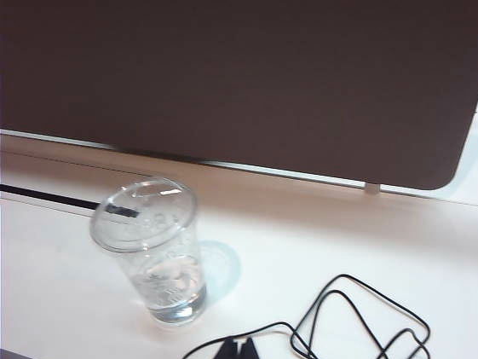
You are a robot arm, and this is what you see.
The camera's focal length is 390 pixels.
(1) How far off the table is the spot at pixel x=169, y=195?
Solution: 148 mm
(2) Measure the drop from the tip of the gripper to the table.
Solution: 290 mm
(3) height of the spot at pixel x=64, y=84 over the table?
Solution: 140 mm
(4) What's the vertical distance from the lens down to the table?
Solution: 381 mm
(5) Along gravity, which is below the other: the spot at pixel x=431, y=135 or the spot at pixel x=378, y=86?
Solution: the spot at pixel x=431, y=135
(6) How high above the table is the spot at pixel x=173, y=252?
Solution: 121 mm
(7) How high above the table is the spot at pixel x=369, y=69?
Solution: 198 mm
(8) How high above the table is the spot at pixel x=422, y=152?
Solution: 93 mm
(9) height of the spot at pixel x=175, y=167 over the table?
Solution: 0 mm
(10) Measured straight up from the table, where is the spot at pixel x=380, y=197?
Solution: 0 mm
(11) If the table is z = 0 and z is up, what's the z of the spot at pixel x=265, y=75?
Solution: 181 mm
